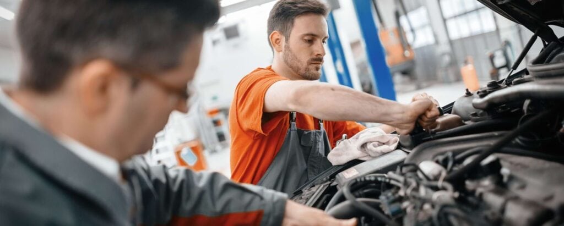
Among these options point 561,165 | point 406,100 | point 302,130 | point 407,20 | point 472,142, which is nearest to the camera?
point 561,165

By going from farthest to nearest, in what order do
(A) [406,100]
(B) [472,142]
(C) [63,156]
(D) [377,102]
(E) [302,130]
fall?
(A) [406,100] > (E) [302,130] > (D) [377,102] > (B) [472,142] > (C) [63,156]

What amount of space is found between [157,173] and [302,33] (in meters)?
1.07

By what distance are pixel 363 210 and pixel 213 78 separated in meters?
10.6

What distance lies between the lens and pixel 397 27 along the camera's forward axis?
29.5 ft

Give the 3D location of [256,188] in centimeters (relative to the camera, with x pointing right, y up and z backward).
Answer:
(-7, -21, -92)

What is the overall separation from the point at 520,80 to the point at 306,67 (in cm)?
93

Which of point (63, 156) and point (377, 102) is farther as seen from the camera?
point (377, 102)

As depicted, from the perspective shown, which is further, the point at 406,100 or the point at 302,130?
the point at 406,100

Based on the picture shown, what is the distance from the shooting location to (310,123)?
64.9 inches

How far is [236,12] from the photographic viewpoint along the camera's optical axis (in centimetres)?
474

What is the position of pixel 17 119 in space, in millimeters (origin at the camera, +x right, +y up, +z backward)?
(-387, -10, -482)

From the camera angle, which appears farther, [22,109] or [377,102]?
[377,102]

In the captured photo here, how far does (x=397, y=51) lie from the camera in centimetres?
955

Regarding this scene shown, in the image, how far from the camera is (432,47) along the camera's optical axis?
9508 millimetres

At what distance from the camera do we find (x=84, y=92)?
52 centimetres

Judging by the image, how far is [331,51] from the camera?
19.0 ft

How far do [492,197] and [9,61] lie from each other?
8.29 meters

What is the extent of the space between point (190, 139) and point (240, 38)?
16.8ft

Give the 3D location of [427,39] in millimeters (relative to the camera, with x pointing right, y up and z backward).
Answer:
(4255, 2140, -9609)

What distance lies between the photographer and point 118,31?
54 centimetres

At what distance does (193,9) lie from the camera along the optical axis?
24.4 inches

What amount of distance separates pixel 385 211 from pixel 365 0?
3.44 m
